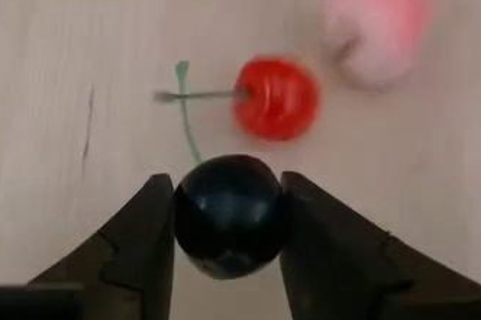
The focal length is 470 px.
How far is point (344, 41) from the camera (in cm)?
13.7
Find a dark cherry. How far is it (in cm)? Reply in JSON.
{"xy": [231, 212], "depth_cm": 9.1}
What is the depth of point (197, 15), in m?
0.16
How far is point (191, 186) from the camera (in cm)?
9.6
